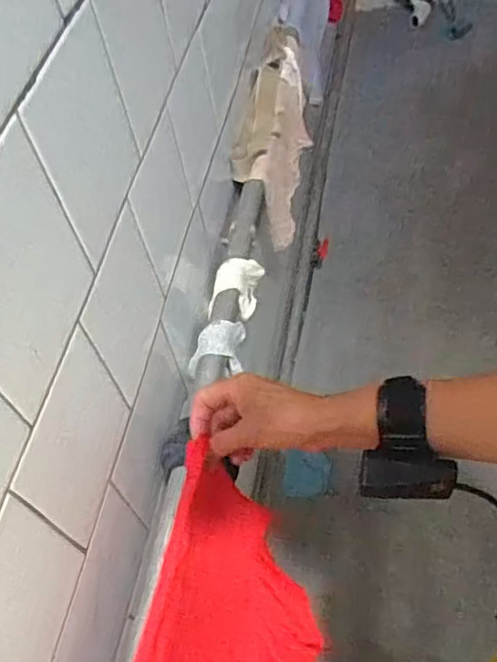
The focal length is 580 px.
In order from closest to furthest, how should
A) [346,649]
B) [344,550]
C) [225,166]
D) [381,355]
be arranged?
[225,166]
[346,649]
[344,550]
[381,355]

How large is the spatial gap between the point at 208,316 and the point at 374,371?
0.94 m

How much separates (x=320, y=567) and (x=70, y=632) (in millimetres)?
907

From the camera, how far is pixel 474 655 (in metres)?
1.11

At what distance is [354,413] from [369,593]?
0.96m

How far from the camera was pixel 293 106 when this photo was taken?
1.06 meters

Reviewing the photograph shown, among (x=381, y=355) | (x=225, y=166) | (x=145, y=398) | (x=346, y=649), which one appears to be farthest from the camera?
(x=381, y=355)

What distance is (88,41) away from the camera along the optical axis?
61.5cm

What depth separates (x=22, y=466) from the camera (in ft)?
1.32

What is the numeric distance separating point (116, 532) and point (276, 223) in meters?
0.62

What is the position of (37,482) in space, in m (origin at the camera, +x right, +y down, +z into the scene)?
(-0.164, 0.120, 0.429)

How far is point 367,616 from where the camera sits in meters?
1.21

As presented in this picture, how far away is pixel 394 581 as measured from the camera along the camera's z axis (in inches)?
49.09

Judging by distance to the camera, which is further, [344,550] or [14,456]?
[344,550]

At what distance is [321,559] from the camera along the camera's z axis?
129.3cm

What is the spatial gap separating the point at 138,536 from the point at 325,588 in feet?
2.58

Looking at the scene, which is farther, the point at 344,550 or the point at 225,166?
the point at 344,550

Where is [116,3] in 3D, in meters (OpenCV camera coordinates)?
(-0.155, -0.368, 0.713)

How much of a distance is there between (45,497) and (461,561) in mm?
1087

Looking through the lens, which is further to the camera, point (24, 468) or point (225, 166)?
point (225, 166)

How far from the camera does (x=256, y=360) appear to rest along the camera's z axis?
1.49 metres

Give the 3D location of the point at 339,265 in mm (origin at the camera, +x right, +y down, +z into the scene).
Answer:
(265, -174, 1763)

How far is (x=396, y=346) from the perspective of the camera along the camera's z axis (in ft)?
5.54
